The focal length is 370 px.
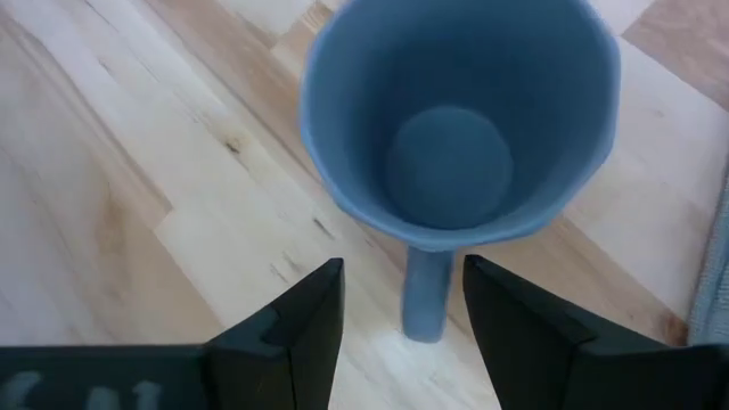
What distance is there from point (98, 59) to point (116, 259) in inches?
5.65

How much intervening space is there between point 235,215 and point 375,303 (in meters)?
0.099

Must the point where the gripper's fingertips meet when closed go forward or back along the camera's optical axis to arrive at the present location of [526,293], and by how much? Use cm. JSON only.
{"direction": "back", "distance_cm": 3.1}

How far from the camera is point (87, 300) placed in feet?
0.775

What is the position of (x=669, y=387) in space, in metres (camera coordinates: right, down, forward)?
(0.034, 0.020, 0.041)

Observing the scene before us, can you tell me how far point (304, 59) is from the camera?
0.225 meters

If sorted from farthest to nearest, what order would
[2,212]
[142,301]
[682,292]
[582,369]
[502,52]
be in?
[2,212] → [142,301] → [682,292] → [502,52] → [582,369]

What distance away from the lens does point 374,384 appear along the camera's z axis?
0.193 metres

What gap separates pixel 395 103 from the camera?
0.526 ft

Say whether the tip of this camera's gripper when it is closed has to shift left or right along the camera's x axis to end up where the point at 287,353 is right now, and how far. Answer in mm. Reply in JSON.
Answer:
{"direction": "left", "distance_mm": 23}

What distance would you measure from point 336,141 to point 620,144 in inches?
5.85

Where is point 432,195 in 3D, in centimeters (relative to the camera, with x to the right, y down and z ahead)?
(2.9, -0.6, 16.8)

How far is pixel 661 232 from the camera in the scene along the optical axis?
6.83 inches

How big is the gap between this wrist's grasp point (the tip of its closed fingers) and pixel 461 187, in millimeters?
70

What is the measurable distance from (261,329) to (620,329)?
62 millimetres

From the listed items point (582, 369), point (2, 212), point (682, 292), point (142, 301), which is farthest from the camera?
point (2, 212)

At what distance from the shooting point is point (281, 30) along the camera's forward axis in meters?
0.230

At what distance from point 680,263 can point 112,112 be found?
1.129 ft

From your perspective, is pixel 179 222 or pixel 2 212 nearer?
pixel 179 222

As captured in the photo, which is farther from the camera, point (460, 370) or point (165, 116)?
point (165, 116)

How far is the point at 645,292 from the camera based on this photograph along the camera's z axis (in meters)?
0.172

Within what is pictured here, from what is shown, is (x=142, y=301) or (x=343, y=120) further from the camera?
(x=142, y=301)

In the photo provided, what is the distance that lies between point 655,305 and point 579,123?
11.8 cm

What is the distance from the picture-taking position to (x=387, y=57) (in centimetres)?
13.6

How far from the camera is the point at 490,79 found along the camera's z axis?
14.6cm

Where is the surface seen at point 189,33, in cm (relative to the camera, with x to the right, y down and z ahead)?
(-12.0, -11.8, 24.5)

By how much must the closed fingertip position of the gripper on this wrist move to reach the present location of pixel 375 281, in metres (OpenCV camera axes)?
(-0.006, 0.020, 0.090)
